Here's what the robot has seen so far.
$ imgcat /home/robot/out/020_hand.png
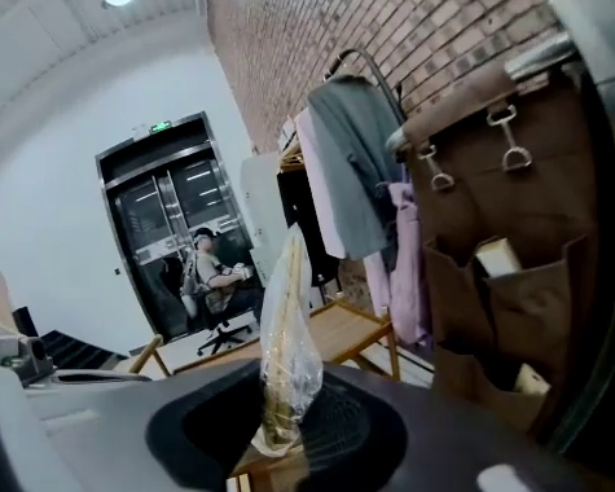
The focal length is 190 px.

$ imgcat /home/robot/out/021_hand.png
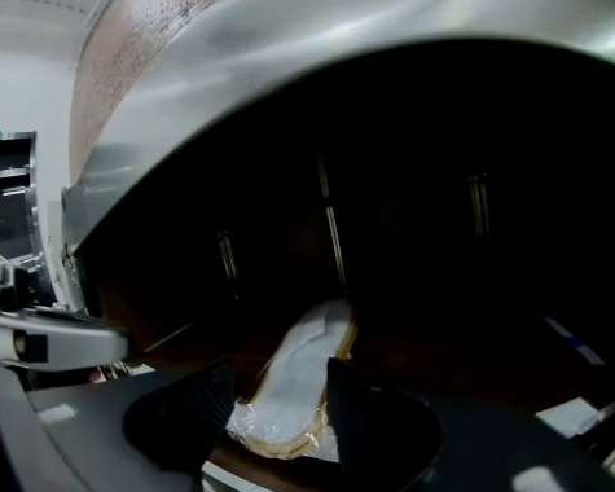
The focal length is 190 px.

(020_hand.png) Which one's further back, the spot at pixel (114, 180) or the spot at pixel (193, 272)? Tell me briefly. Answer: The spot at pixel (114, 180) lies farther out.
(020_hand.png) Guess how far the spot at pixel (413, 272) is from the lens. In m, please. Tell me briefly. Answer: 0.5m.
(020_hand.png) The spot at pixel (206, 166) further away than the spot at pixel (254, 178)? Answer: Yep
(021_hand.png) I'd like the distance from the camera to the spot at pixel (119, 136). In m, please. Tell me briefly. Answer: It's about 0.1m away.
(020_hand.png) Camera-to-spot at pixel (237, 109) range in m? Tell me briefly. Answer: About 2.7m.
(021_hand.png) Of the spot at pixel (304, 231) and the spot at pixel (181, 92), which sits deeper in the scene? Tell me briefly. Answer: It's the spot at pixel (304, 231).
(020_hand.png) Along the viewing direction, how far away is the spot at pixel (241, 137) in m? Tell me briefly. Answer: I'd say 2.8m.
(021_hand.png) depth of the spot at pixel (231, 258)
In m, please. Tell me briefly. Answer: It's about 0.6m away.
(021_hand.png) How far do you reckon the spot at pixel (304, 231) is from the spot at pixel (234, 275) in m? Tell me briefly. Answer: I get 0.3m.
